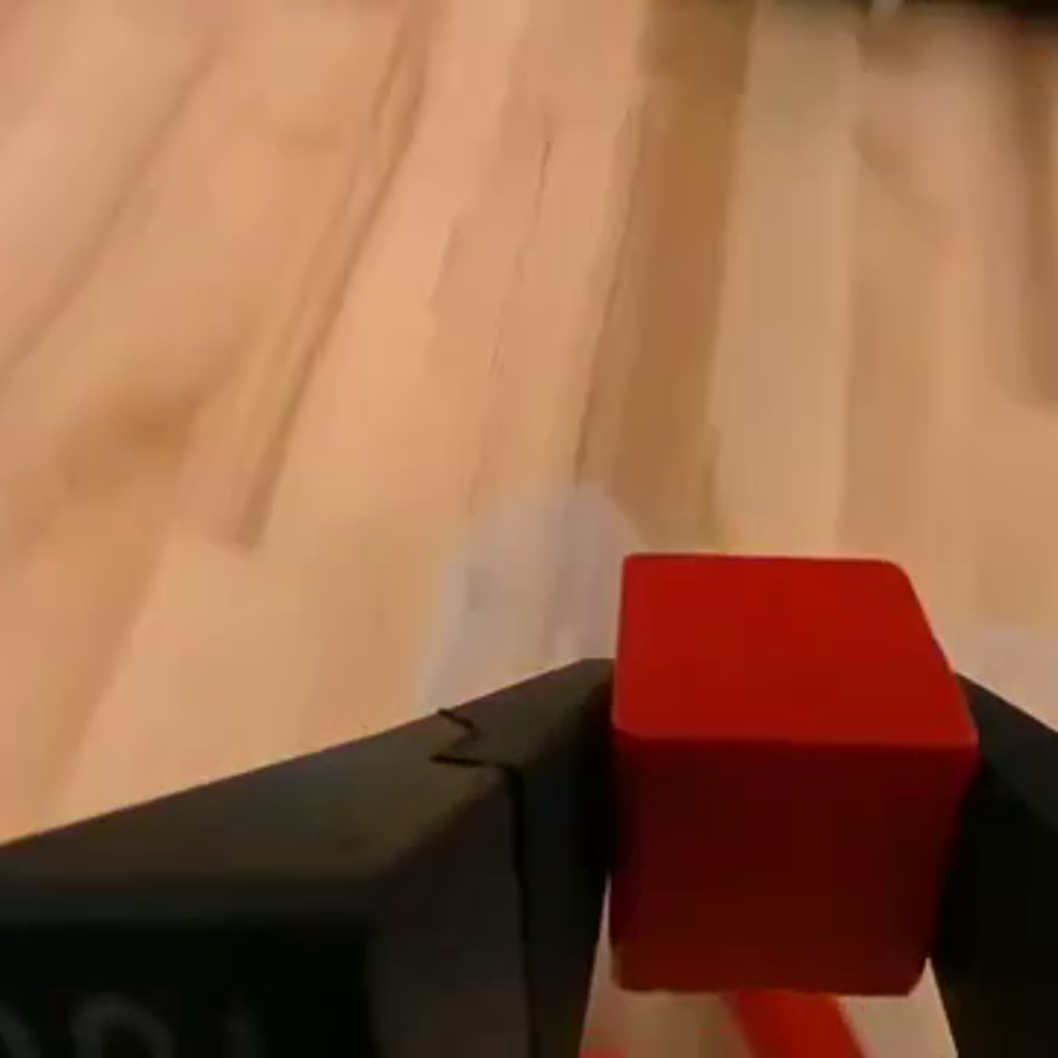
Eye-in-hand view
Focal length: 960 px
Q: Check whether the red cube at pixel <774, 771> measures more than 6.7 centimeters from side to side. (Y/N)
A: N.
Q: Let me know the length of the red cube at pixel <774, 771>. Give it in centimetres. Digits only.
A: 4.3
Q: Find the depth of the red cube at pixel <774, 771>. Give it in centimetres. Digits only.
A: 8.1
